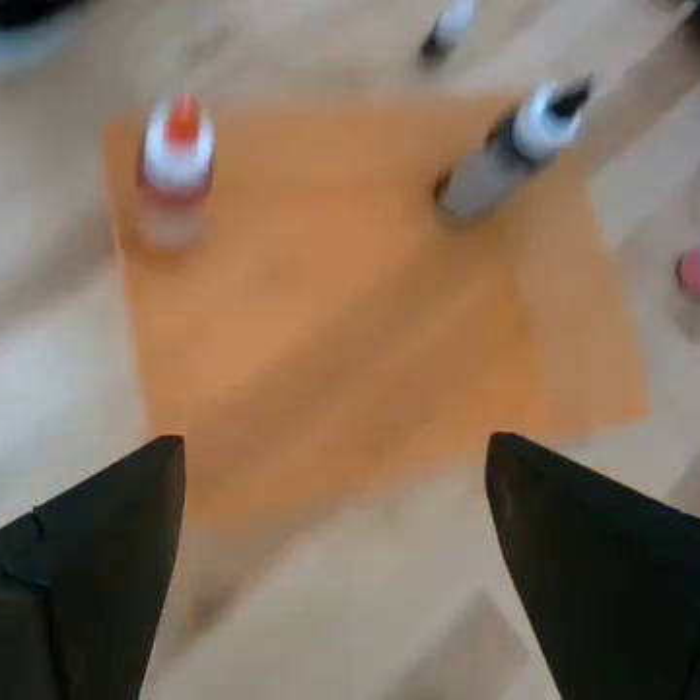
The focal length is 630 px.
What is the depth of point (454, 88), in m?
0.420
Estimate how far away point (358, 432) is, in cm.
35.4
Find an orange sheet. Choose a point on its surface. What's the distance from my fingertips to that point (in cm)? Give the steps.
Where the fingertips would meet: pixel (342, 466), depth ≈ 11.0 cm
Orange sheet: pixel (360, 337), depth ≈ 36.6 cm
Forward = object depth - fingertip depth = 36.6 - 11.0 = 25.6 cm
Right of the fingertips ≈ 3.4 cm
Down from the fingertips ≈ -3.0 cm
Total distance = √(forward² + right² + down²) = √(25.6² + 3.4² + (-3.0)²) = 26.0 cm
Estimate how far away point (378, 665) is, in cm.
33.0
